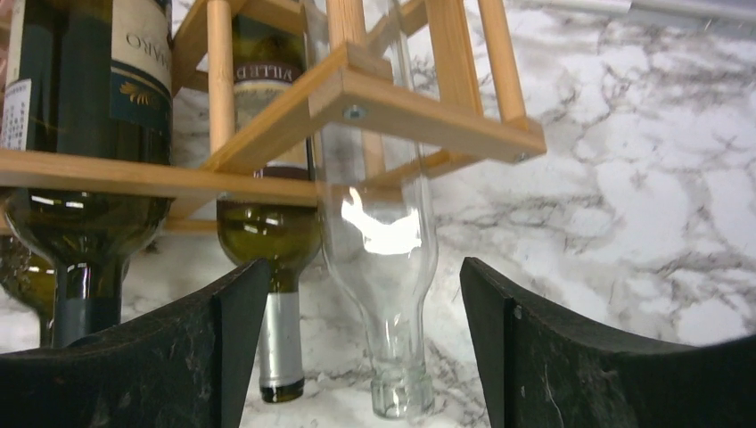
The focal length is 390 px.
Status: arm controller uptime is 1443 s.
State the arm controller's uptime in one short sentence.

The arm controller's uptime is 1443 s.

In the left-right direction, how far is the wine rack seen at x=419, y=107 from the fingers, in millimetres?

19 to the right

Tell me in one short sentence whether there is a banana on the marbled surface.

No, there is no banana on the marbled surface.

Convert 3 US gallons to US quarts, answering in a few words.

12 US quarts

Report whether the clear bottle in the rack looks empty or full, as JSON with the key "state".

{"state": "empty"}

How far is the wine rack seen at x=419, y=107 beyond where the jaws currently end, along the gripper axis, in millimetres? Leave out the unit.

32

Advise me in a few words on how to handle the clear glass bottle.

Grip gently; glass can break.

